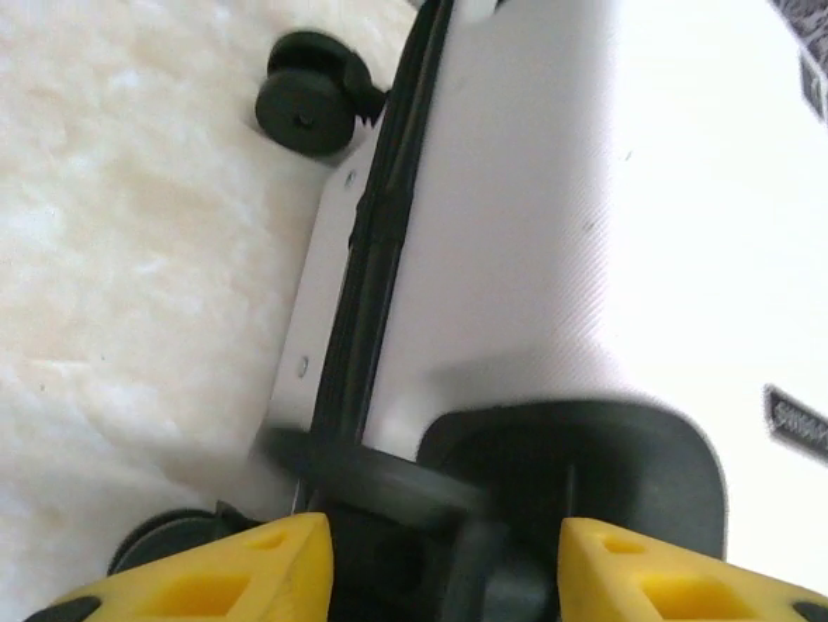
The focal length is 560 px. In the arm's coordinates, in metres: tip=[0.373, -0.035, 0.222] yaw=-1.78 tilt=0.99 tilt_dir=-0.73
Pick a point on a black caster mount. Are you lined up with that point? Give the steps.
Black caster mount: at (422, 521)
Where the gripper would land, going straight down: (444, 544)
Error right in the picture: about -0.003 m
Error up in the picture: about 0.004 m
Picture right, in the arm's axes = (cos(yaw), sin(yaw)) = (cos(-1.78), sin(-1.78)) = (-0.208, -0.978)
Picture up, in the arm's axes = (-sin(yaw), cos(yaw)) = (0.978, -0.208)
Move = error right * picture right + error up * picture up = -0.003 * (-0.208, -0.978) + 0.004 * (0.978, -0.208) = (0.005, 0.002) m
Goal = tip + move = (0.373, -0.035) + (0.005, 0.002) = (0.378, -0.033) m
Length of the move = sqrt(0.005^2 + 0.002^2) = 0.005 m
Lined up (within 0.02 m)? 0.005 < 0.02, so yes
